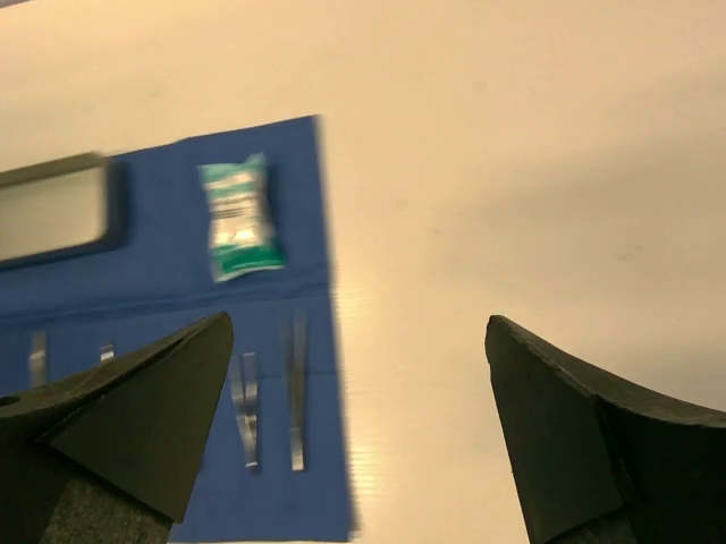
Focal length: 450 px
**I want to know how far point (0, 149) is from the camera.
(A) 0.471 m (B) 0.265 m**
(A) 0.471 m

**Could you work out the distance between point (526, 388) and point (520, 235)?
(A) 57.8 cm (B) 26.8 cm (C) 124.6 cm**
(B) 26.8 cm

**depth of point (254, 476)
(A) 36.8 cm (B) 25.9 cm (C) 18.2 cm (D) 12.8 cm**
(A) 36.8 cm

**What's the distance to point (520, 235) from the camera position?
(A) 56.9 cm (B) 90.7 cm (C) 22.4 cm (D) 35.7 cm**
(D) 35.7 cm

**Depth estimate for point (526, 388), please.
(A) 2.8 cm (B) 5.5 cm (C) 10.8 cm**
(C) 10.8 cm

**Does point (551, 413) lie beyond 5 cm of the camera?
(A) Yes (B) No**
(A) Yes

